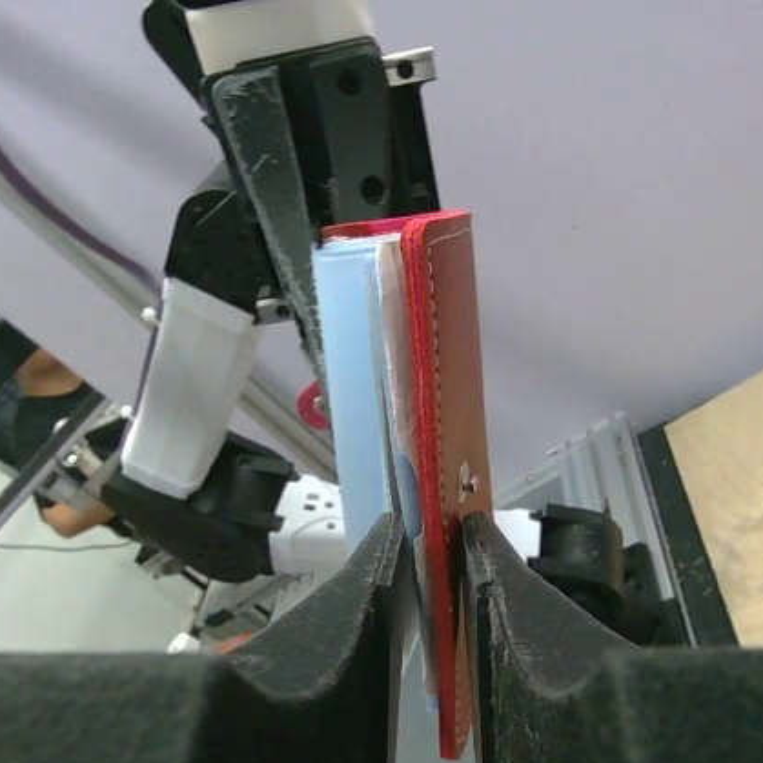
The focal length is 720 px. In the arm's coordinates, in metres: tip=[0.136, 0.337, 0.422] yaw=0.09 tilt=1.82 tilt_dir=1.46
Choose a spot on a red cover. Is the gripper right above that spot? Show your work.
Red cover: pixel (436, 241)
Going straight down, the gripper lands at: (432, 522)
Offset right in the image ≈ 0.036 m
Offset up in the image ≈ 0.011 m
Image right, in the arm's axes = (cos(yaw), sin(yaw)) = (cos(0.09), sin(0.09)) = (0.996, 0.090)
Image up, in the arm's axes = (-sin(yaw), cos(yaw)) = (-0.090, 0.996)
Move = offset right × image right + offset up × image up = 0.036 × (0.996, 0.090) + 0.011 × (-0.090, 0.996) = (0.035, 0.014) m
Target = tip + move = (0.136, 0.337) + (0.035, 0.014) = (0.171, 0.351) m
Distance to move = √(0.035² + 0.014²) = 0.038 m
Lined up (within 0.02 m)? 0.038 ≥ 0.02, so no
